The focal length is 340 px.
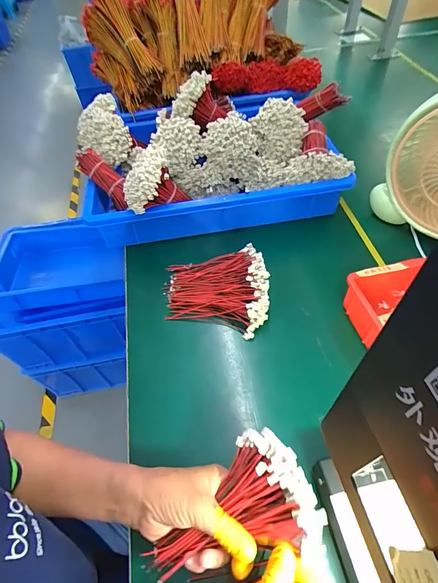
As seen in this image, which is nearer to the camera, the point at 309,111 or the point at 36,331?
the point at 309,111

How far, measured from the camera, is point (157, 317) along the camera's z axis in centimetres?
48.0

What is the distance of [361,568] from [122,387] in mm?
1026

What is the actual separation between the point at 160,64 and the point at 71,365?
821mm

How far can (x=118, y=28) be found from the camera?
2.422 feet

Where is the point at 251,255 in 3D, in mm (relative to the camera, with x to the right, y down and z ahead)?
(48, -53, 499)

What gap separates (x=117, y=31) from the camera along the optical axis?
2.419 feet

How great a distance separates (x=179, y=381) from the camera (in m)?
0.429

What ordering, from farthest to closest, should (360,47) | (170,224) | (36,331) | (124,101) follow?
(360,47) > (36,331) > (124,101) > (170,224)

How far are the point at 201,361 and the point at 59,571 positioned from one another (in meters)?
0.242

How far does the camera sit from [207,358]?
442 millimetres

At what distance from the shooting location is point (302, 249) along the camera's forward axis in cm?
61.2

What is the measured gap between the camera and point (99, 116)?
53.9 centimetres

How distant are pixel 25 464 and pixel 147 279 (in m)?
0.283

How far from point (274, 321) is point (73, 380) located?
907 millimetres

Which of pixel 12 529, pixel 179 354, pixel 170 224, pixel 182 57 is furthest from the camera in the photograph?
pixel 182 57

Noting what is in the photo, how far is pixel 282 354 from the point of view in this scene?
0.453 m

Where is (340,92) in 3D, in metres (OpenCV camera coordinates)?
(0.224, -0.368, 0.619)

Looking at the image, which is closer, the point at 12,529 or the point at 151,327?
the point at 12,529

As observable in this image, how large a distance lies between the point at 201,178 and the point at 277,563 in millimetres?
505

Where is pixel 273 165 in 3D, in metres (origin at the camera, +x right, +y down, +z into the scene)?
(0.093, -0.216, 0.572)

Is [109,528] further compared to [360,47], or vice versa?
[360,47]

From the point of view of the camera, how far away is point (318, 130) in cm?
60.4
